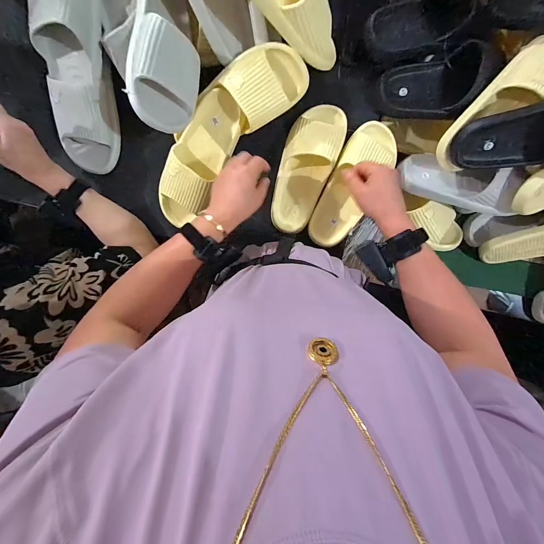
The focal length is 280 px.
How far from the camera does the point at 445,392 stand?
0.711ft

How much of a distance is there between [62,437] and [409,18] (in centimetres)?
71.0

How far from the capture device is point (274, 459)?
0.530 feet

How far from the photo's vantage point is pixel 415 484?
16.2cm

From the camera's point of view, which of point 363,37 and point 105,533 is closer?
point 105,533

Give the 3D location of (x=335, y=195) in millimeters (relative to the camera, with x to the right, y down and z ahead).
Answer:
(121, -146, 532)

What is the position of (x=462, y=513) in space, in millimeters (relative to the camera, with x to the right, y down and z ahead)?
(108, 136, 157)

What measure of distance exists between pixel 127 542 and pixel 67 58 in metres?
0.671

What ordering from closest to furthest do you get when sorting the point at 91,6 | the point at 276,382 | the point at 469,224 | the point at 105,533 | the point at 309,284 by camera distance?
1. the point at 105,533
2. the point at 276,382
3. the point at 309,284
4. the point at 91,6
5. the point at 469,224

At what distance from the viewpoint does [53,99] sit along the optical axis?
494mm

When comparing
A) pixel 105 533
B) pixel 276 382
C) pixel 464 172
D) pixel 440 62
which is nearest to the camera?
pixel 105 533

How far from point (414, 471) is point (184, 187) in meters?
0.489

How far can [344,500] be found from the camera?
0.150 m

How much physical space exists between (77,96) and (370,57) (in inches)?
20.30

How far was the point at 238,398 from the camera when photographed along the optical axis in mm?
188

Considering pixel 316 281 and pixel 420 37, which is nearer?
pixel 316 281

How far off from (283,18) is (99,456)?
1.777 ft

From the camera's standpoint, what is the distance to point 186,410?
0.183 meters

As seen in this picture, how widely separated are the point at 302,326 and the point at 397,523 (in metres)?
0.136

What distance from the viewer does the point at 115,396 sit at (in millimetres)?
193

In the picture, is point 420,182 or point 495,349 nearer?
point 495,349

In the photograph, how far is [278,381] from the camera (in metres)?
0.202

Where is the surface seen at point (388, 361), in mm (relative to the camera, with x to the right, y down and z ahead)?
(93, 71, 223)
